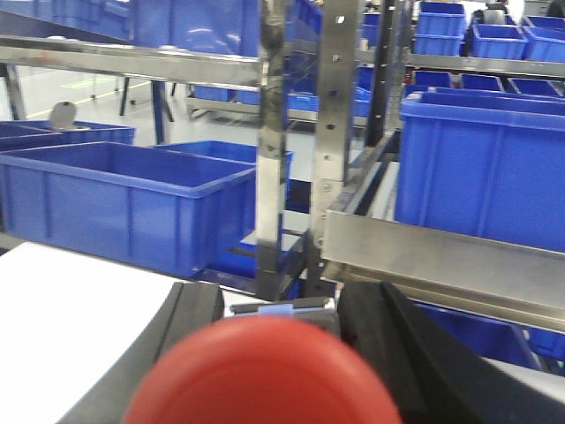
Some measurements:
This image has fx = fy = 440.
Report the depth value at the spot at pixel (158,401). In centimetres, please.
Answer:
It's about 6.4 centimetres away.
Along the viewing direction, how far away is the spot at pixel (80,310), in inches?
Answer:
I'd say 24.8 inches.
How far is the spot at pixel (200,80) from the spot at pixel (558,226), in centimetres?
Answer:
About 50.5 centimetres apart.
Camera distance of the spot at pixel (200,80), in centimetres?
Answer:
Somewhere near 65.2 centimetres.
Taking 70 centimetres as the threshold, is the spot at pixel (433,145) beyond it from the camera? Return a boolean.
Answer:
False
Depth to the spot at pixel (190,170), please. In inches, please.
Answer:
The depth is 43.1 inches.
